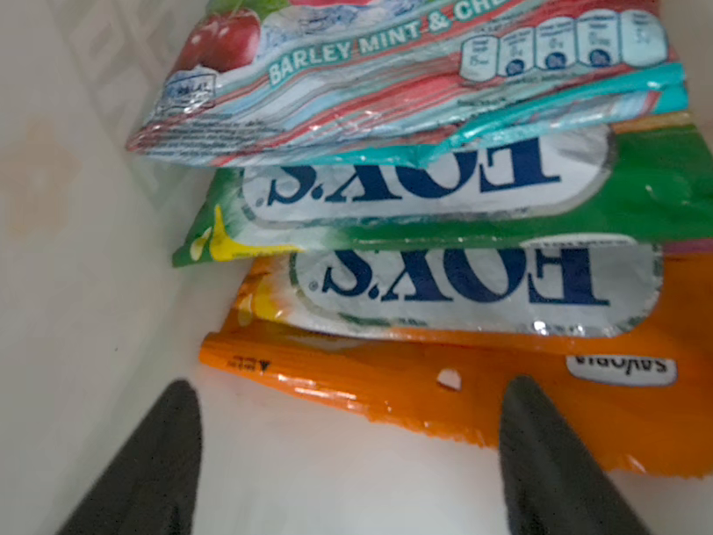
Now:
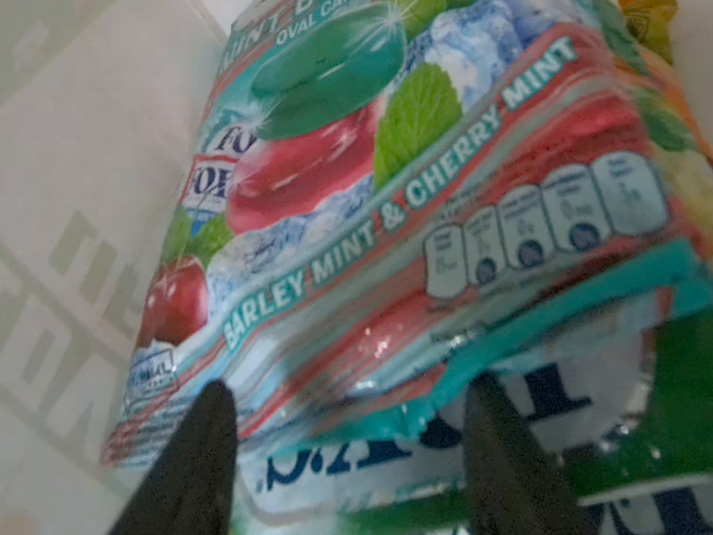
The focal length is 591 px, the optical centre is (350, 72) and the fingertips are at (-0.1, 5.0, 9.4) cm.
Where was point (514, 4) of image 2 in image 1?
out of view
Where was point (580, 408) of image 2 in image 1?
[549, 183]
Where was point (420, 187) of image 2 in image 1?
[467, 7]
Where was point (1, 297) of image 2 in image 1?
out of view
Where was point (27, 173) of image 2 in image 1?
out of view
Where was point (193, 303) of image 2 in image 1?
[242, 45]
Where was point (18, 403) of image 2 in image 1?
[83, 69]
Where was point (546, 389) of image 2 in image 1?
[527, 165]
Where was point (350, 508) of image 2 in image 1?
[341, 224]
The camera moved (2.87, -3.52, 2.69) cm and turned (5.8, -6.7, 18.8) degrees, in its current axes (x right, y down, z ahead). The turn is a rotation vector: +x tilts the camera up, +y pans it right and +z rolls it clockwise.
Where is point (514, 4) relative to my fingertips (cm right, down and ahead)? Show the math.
In image 1: out of view, so can't triangulate
Estimated depth ≈ 12.3 cm
Right of the camera = (x − centre x) × depth ÷ focal length = (514 − 350) × 12.3 ÷ 591 = 3.4 cm
Down from the camera = (y − centre y) × depth ÷ focal length = (4 − 72) × 12.3 ÷ 591 = -1.4 cm
From the fingertips = (right, down, depth) − fingertips = (3.4, -1.4, 12.3) − (-0.1, 5.0, 9.4) = (3.5, -6.4, 2.9) cm
Is that point where the fingertips would close? no
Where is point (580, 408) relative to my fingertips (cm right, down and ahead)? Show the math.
In image 1: (549, 183)
Lens distortion: small
With the camera's turn undone = (549, 183) rotated by (-5.8, 6.7, -18.8) degrees = (671, 165)
Shift in y = 165 − 408 = -243 px
Pixels from centre = 165 − 72 = 93 px
Depth = (focal length × move down − pixels from centre × move ahead) ÷ shift = (591 × (-3.52) − 93 × 2.69) ÷ (-243) = (-2080.32 − 250.17) ÷ (-243) = -2330.49 ÷ (-243) = 9.6 cm
Right of the camera ≈ 3.7 cm
Down from the camera ≈ 5.1 cm
From the fingertips = (right, down, depth) − fingertips = (3.7, 5.1, 9.6) − (-0.1, 5.0, 9.4) = (3.8, 0.1, 0.2) cm
Is that point where the fingertips would close? maybe
